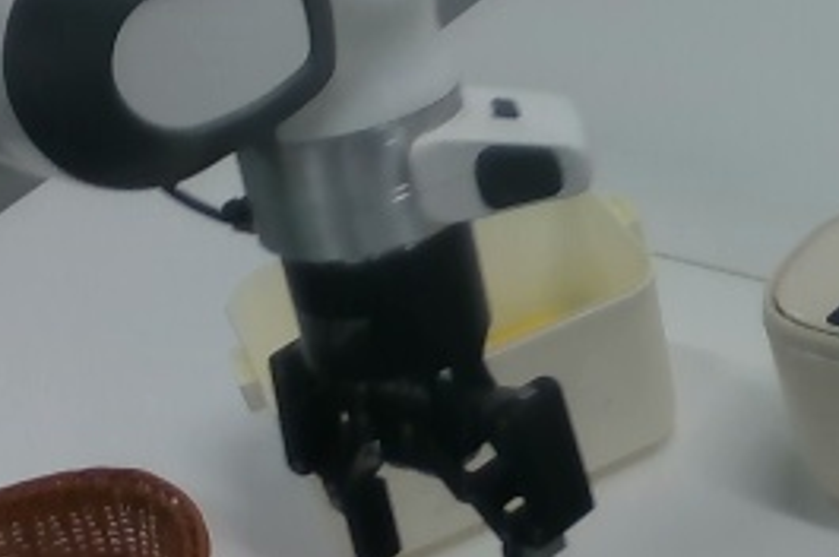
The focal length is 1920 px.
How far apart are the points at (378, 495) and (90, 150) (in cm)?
26.2
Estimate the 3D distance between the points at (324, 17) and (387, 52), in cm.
3.4
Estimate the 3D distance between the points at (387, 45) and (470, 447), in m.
0.167
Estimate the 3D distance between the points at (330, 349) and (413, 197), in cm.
7.3
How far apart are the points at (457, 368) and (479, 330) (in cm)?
1.8
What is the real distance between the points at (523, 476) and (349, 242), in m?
0.112
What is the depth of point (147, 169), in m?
0.623
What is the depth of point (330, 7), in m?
0.660
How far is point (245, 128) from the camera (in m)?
0.637
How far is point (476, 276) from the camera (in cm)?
74.0
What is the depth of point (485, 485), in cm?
74.5
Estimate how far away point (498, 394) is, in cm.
73.3
